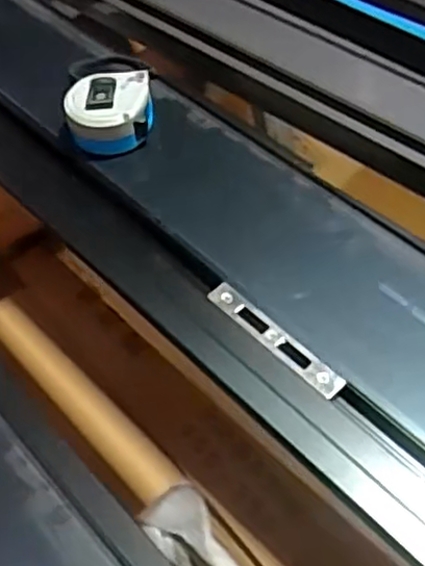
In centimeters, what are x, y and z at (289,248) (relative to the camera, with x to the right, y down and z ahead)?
(5.4, -2.5, 49.5)

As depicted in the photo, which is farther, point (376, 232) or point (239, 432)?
point (239, 432)

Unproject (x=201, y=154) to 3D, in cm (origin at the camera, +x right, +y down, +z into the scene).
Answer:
(-0.9, -10.5, 56.8)

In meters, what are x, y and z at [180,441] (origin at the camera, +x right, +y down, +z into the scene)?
(-0.054, 0.267, 1.232)

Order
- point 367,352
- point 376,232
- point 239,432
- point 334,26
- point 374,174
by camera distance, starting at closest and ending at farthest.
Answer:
point 367,352
point 376,232
point 374,174
point 334,26
point 239,432

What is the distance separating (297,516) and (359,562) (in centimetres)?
11.4

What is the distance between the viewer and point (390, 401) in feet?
1.407

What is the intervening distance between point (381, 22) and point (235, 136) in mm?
214

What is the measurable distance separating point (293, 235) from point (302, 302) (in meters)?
0.055

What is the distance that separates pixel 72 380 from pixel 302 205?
932 mm

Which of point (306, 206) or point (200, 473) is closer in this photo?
point (306, 206)

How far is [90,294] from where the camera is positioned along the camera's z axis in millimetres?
1409

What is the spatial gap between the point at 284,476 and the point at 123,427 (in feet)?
1.017

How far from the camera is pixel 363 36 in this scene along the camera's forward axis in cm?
65.7

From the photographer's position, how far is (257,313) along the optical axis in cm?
46.7

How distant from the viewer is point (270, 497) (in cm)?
118.1

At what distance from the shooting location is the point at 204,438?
1221mm

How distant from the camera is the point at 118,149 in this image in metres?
0.551

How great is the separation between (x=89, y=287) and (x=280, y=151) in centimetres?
91.6

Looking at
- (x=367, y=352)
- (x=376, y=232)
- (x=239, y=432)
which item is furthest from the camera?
(x=239, y=432)

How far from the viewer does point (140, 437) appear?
1281 millimetres

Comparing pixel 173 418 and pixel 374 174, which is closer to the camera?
pixel 374 174

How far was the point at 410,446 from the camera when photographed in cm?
42.4
